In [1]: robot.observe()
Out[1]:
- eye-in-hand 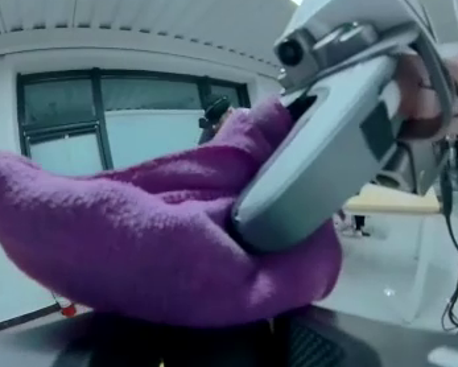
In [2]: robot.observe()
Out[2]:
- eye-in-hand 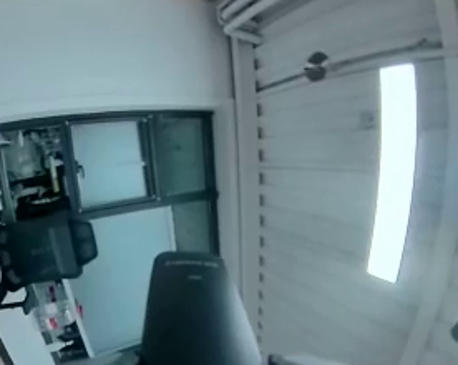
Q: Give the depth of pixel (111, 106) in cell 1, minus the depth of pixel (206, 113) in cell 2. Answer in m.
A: -0.66m
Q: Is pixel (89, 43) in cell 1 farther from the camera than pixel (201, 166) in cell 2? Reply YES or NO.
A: NO
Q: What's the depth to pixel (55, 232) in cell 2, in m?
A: ~1.53m
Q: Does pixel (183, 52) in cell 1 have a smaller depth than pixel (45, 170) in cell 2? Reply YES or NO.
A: NO
